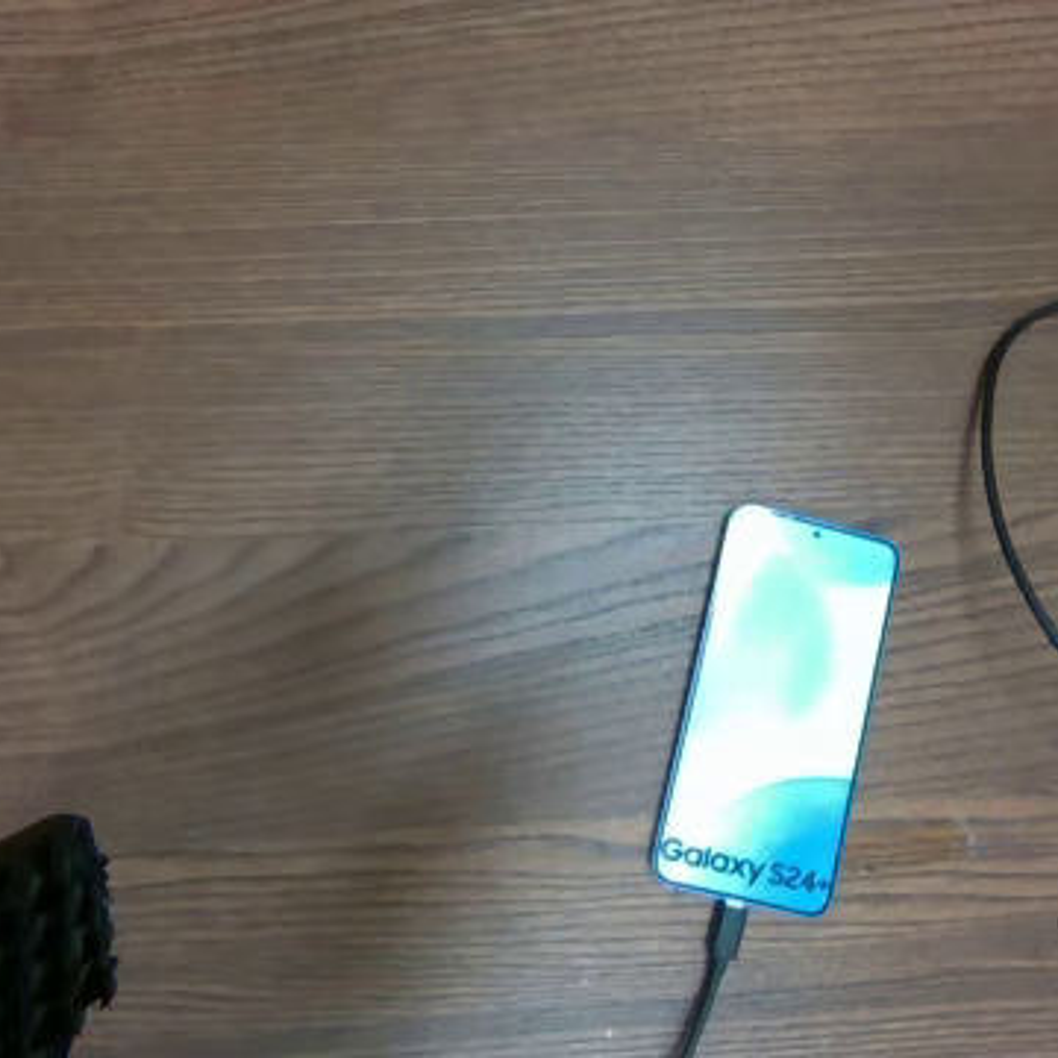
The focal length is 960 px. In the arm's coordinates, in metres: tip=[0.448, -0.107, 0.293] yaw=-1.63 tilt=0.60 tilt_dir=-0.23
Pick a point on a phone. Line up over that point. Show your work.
Phone: at (783, 686)
Where the gripper would land: (476, 708)
Gap right in the image ≈ 0.126 m
Gap up in the image ≈ 0.010 m
Image right, in the arm's axes = (cos(yaw), sin(yaw)) = (cos(-1.63), sin(-1.63)) = (-0.059, -0.998)
Image up, in the arm's axes = (-sin(yaw), cos(yaw)) = (0.998, -0.059)
Move = gap right · image right + gap up · image up = 0.126 · (-0.059, -0.998) + 0.010 · (0.998, -0.059) = (0.003, -0.126) m
New position = tip + move = (0.448, -0.107) + (0.003, -0.126) = (0.451, -0.233) m
Length of the move = √(0.003² + (-0.126)²) = 0.126 m
Already lined up (within 0.02 m)? 0.126 ≥ 0.02, so no
